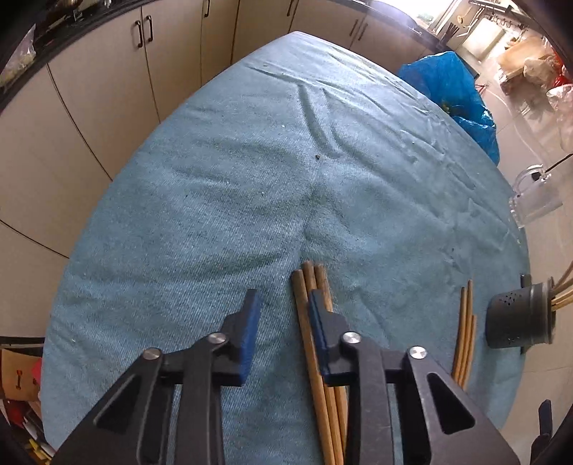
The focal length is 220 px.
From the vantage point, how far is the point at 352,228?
6.25 inches

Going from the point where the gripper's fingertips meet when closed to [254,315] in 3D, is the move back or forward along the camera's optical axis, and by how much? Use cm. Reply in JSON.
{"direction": "back", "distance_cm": 3.0}

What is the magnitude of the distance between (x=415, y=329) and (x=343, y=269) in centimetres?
8.4

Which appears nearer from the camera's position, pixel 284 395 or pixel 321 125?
pixel 284 395

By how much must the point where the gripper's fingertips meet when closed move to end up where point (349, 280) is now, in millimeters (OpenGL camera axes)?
(45, 7, -14)

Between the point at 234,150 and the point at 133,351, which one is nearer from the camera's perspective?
the point at 133,351

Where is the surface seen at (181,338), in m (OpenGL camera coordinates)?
(-0.060, -0.057, -0.108)

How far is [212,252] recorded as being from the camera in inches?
5.08

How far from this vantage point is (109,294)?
102 mm

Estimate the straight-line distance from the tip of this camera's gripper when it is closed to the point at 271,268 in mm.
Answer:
19

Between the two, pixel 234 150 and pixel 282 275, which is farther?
pixel 234 150

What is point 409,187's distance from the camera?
193 millimetres

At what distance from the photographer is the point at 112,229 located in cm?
11.4

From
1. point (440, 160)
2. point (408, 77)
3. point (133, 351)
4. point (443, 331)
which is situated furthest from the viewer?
point (408, 77)

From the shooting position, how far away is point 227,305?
12.2 cm

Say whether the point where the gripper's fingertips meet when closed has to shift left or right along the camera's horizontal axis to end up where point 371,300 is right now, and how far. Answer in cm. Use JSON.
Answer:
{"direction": "right", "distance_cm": 6.3}

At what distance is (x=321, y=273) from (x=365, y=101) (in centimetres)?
23.5

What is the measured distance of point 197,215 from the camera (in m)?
0.133

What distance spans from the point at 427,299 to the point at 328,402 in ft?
0.390

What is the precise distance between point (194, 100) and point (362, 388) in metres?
0.235

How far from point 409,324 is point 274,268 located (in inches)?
4.63

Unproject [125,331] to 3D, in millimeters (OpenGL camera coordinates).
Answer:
(-96, -55, -98)

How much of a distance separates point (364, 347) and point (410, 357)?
1.9cm

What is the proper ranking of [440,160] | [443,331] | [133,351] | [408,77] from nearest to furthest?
[133,351] < [443,331] < [440,160] < [408,77]

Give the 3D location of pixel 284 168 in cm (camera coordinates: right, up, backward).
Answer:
(0.0, 5.4, -16.1)

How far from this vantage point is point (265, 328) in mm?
123

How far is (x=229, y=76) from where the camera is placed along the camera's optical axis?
187mm
